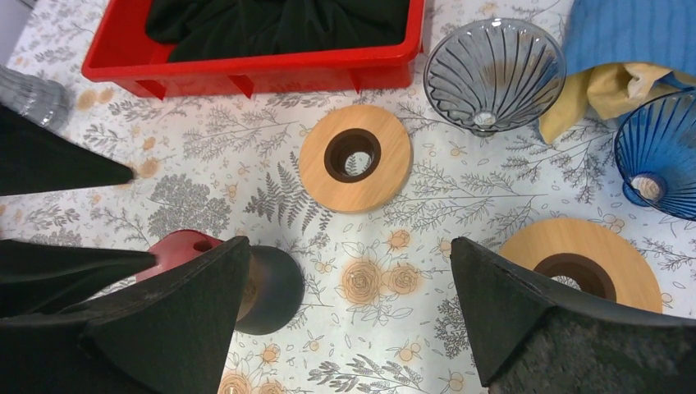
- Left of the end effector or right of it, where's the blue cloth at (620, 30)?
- right
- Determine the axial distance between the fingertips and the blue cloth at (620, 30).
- 19.5cm
